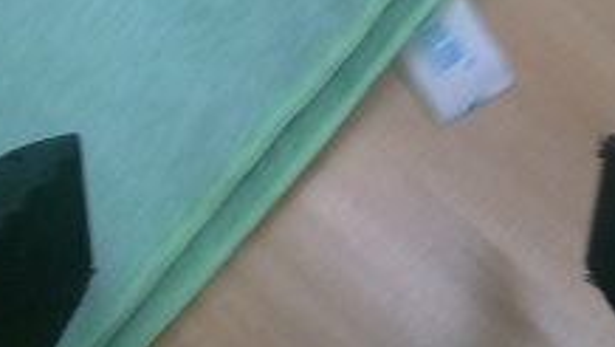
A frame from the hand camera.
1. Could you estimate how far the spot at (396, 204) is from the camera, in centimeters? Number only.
13.4
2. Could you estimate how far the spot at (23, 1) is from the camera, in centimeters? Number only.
14.6
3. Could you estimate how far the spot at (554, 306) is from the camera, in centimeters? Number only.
12.7
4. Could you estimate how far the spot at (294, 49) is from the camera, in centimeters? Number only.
13.8
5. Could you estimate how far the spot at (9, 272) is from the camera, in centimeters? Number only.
6.9
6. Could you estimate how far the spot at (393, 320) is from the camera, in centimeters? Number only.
12.6
